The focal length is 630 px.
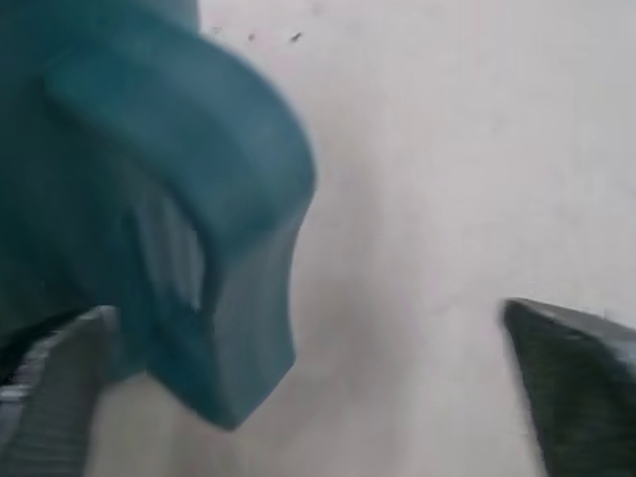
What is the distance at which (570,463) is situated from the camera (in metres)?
0.08

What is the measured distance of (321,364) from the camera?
0.13 metres

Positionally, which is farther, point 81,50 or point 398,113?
point 398,113

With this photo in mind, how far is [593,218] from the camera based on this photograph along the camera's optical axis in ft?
0.55

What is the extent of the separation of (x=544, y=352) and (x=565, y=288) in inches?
2.71

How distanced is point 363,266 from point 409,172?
3.4cm

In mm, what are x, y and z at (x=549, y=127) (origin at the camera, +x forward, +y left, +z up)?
(185, -64, 31)

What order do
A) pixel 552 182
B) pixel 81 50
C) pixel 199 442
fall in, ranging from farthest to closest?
pixel 552 182 → pixel 199 442 → pixel 81 50

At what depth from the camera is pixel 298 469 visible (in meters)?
0.12

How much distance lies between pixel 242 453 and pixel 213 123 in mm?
71

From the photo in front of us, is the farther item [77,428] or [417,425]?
[417,425]

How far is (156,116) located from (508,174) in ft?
0.40

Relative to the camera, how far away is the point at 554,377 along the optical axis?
0.09 metres

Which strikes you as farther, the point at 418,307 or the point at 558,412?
the point at 418,307

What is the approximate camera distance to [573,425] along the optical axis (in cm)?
8.1

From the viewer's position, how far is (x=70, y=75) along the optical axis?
6.9cm

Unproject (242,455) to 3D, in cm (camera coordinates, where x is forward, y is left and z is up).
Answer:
(11.7, 1.4, -4.1)

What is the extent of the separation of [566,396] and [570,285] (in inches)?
2.98

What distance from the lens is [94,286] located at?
9.6cm

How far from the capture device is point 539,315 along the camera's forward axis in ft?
0.30

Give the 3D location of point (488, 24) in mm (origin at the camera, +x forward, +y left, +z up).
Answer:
(213, -55, 69)

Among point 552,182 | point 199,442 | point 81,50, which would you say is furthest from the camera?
point 552,182
